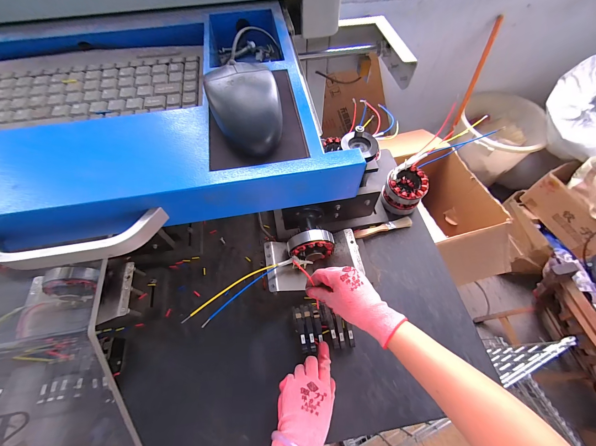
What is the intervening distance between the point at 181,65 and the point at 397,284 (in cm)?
52.0

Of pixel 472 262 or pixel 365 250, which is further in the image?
pixel 472 262

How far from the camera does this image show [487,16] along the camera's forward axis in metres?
1.02

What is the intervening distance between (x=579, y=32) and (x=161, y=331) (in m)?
1.86

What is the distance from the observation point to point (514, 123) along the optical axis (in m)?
1.32

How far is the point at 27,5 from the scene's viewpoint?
0.989ft

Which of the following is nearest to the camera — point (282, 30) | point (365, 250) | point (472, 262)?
point (282, 30)

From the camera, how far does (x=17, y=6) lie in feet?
0.98

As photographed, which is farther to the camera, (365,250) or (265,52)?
(365,250)

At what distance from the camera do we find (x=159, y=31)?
0.32 metres

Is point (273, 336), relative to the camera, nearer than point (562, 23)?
Yes

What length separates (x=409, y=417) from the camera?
41.3 centimetres

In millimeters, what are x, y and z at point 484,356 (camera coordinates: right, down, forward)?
(340, 243, 458)

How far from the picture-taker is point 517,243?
3.757ft

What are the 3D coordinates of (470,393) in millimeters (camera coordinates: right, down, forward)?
(186, 184, 271)

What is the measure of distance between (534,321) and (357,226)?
1200mm

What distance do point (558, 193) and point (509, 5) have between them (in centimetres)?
77.5

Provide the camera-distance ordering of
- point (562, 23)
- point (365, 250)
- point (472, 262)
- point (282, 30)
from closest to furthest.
point (282, 30) < point (365, 250) < point (472, 262) < point (562, 23)

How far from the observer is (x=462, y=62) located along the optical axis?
1.17 meters

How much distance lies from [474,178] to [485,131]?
66.8cm

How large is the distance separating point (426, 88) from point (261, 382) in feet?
4.81

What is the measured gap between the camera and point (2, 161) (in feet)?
0.67

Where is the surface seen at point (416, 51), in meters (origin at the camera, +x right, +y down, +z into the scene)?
(0.527, -0.766, 1.119)
